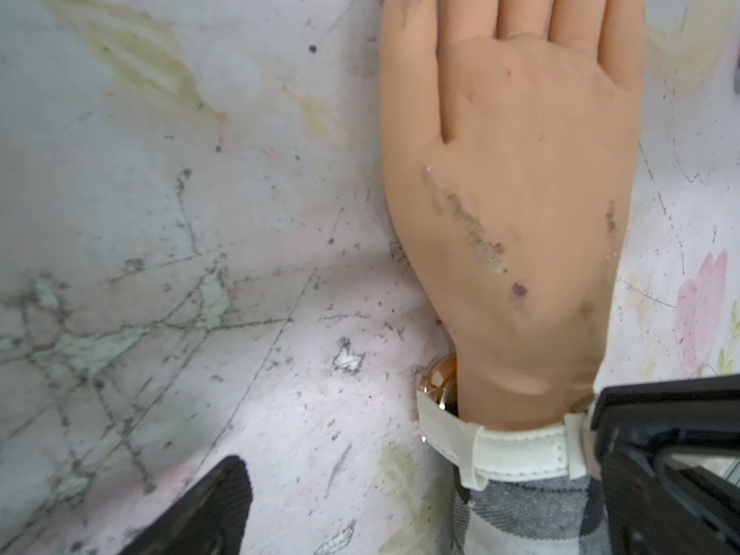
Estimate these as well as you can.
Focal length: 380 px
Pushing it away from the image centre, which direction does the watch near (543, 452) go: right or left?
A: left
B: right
B
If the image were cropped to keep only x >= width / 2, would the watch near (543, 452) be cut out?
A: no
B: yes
A
